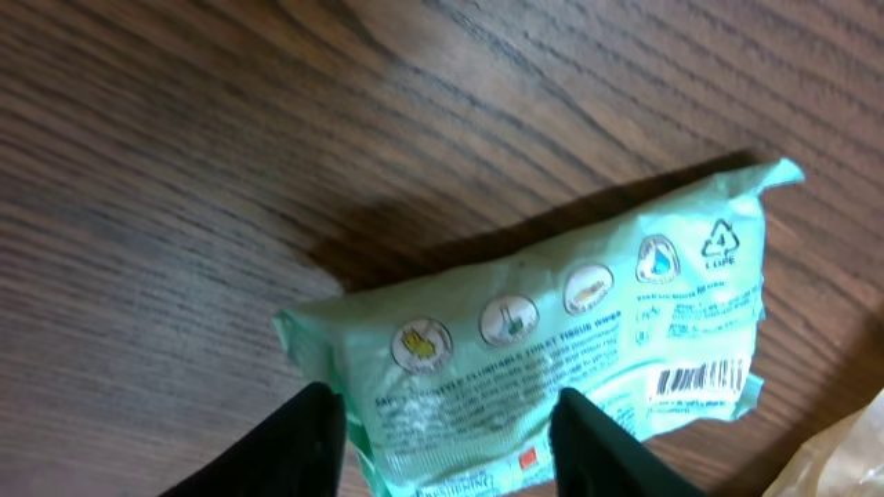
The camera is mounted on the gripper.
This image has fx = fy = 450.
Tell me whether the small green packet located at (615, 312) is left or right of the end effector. From what I can see, right.
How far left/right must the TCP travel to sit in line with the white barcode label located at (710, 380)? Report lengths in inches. Close to 2.9 inches right.
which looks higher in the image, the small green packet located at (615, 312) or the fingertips In the image, the small green packet located at (615, 312) appears higher than the fingertips.
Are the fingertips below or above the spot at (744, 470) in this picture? The fingertips appear above the spot at (744, 470) in the picture.
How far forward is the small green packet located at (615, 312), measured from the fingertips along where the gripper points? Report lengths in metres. Still 0.016 metres.
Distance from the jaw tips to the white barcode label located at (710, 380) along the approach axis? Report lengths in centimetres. I'd say 2.2 centimetres.
